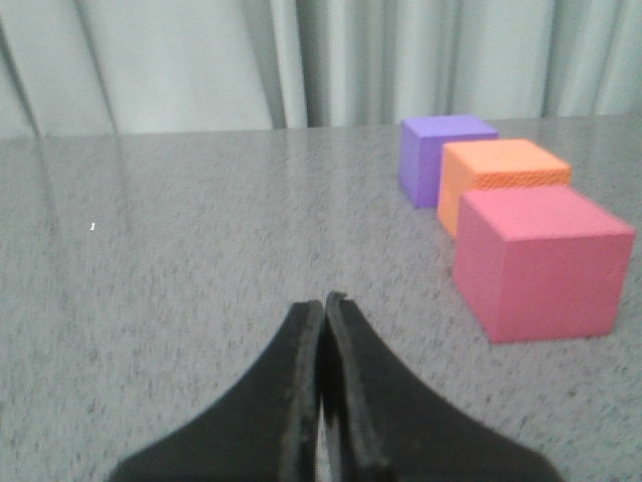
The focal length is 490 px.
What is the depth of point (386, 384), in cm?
7.6
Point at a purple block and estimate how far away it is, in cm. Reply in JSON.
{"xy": [424, 135], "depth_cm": 37.1}
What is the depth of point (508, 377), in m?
0.220
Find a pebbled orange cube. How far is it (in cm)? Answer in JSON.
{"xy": [500, 163], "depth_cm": 30.5}
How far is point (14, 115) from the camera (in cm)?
60.4
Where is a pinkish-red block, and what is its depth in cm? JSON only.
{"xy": [543, 256], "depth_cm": 22.2}
